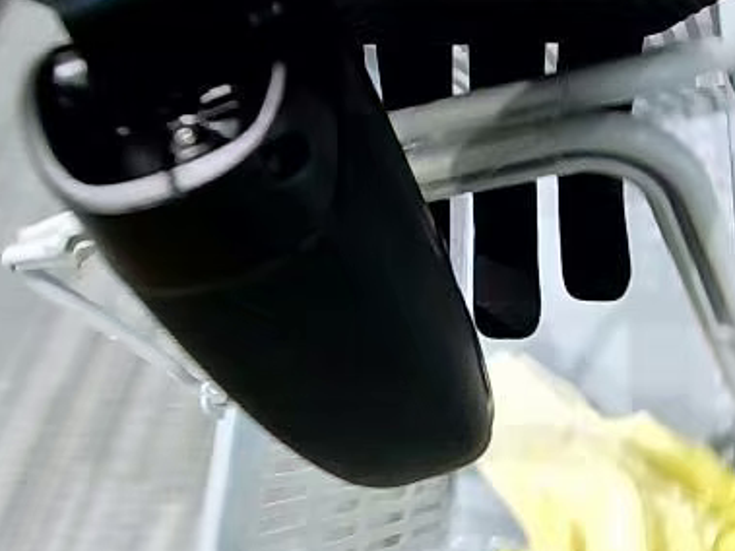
Operator: What distance separates the spot at pixel (76,460) from the camera?
Options: 60 cm | 101 cm
Robot: 101 cm
Operator: Which one's further back, the spot at pixel (408,418) or the spot at pixel (336,530)?
Options: the spot at pixel (408,418) | the spot at pixel (336,530)
Robot: the spot at pixel (336,530)
Operator: The spot at pixel (607,295) or the spot at pixel (68,416), which one's closer?
Options: the spot at pixel (68,416) | the spot at pixel (607,295)
Robot: the spot at pixel (607,295)
Operator: Camera-to-spot at pixel (363,311) range?
Options: 12 cm | 7 cm | 4 cm | 20 cm
Robot: 7 cm
Operator: So how far away from us is the spot at pixel (400,129) in this picture?
Options: 4 cm | 9 cm
Robot: 9 cm
Operator: Could you work out the distance between the spot at pixel (76,460) and the spot at pixel (363,311)?
Options: 27 cm | 53 cm | 107 cm | 13 cm
Robot: 107 cm
